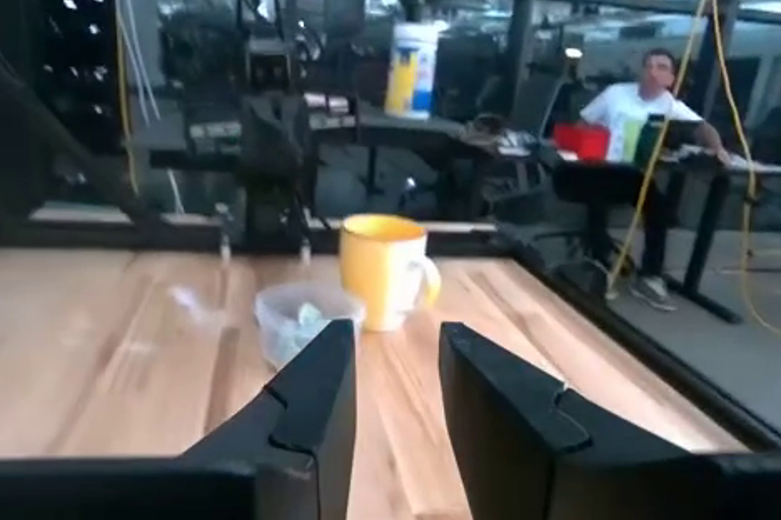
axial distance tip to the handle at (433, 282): 14 inches.
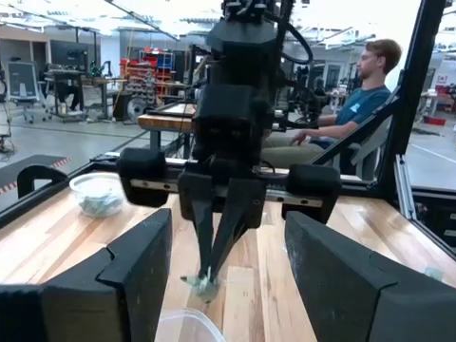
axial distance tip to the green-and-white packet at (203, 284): 4 inches.
